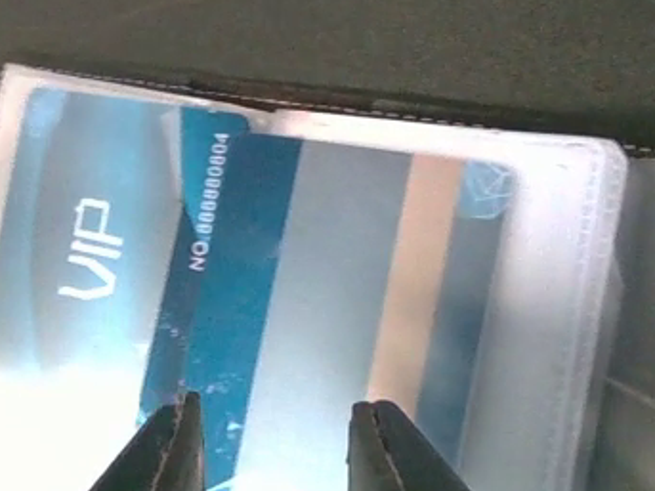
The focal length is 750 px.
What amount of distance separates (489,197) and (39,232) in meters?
0.09

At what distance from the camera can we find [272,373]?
0.13 meters

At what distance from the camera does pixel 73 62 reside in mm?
171

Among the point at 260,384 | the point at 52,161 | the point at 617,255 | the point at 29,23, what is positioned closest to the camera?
the point at 617,255

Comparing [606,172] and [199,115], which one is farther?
[199,115]

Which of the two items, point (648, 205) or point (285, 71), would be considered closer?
point (648, 205)

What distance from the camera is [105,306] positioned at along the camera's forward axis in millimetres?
149

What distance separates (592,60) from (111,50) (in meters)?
0.10

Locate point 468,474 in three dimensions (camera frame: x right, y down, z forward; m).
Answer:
(0.020, 0.033, 0.114)

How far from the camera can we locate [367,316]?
0.12 meters

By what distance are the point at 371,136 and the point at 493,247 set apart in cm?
2.8

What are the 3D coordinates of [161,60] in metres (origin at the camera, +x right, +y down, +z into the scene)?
(-0.037, -0.041, 0.162)

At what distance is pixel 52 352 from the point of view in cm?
15.2

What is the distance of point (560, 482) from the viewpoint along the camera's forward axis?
4.30 inches

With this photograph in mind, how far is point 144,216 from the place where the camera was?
0.15 meters

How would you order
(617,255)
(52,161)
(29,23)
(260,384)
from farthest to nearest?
(29,23) → (52,161) → (260,384) → (617,255)

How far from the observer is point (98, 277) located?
0.490 ft

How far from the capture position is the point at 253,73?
153 mm

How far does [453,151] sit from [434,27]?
1.28 inches

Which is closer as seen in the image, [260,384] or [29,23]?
[260,384]

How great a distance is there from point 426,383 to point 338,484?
23 millimetres

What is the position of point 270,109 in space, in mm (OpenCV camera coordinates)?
(-12, -27, 149)

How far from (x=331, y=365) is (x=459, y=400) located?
0.072ft
